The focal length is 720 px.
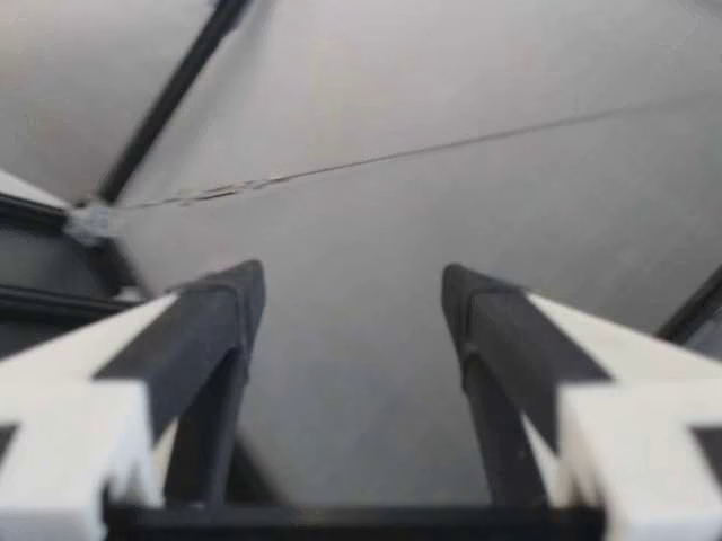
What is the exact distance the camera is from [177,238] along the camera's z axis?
33.22 inches

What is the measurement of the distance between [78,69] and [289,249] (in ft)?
1.211

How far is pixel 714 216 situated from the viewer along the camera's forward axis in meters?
0.522

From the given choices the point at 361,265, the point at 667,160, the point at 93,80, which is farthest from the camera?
the point at 93,80

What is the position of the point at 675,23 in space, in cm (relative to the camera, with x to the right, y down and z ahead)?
(24.3, -19.8, 54.9)

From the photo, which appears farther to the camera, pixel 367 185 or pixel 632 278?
pixel 367 185

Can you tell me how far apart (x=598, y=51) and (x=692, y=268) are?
0.631ft

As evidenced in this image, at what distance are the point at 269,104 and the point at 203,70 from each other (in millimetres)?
125

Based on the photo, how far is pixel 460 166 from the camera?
0.643 m

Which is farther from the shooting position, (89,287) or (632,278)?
(89,287)

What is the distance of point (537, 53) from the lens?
24.08 inches

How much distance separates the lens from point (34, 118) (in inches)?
34.83

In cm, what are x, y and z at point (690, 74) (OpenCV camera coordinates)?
(25.1, -15.6, 54.1)

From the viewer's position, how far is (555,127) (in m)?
0.597

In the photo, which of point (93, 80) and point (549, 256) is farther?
point (93, 80)

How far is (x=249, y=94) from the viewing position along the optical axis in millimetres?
808

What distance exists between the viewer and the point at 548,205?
592 mm

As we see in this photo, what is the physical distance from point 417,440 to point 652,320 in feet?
0.718

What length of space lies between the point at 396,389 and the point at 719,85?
355mm

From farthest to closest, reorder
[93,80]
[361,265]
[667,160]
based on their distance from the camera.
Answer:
[93,80] > [361,265] > [667,160]

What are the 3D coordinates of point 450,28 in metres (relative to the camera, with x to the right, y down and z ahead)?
(0.086, -0.234, 0.665)

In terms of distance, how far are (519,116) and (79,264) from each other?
21.14 inches

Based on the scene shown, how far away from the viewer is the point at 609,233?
1.843ft
